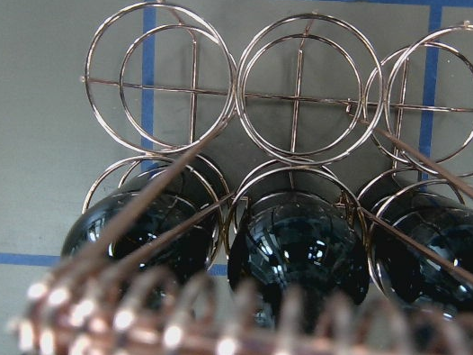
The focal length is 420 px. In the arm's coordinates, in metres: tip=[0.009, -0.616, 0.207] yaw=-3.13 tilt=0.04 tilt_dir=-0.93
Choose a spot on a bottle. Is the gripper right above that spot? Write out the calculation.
Bottle: pixel (294, 239)
Going straight down, the gripper lands at: (295, 325)
Offset right in the image ≈ 0.001 m
Offset up in the image ≈ 0.026 m
Image right, in the arm's axes = (cos(yaw), sin(yaw)) = (cos(-3.13), sin(-3.13)) = (-1.000, -0.012)
Image up, in the arm's axes = (-sin(yaw), cos(yaw)) = (0.012, -1.000)
Move = offset right * image right + offset up * image up = 0.001 * (-1.000, -0.012) + 0.026 * (0.012, -1.000) = (-0.001, -0.026) m
New position = tip + move = (0.009, -0.616) + (-0.001, -0.026) = (0.008, -0.642) m
Distance to move = sqrt((-0.001)^2 + (-0.026)^2) = 0.026 m
Lined up (within 0.02 m)? 0.026 >= 0.02, so no
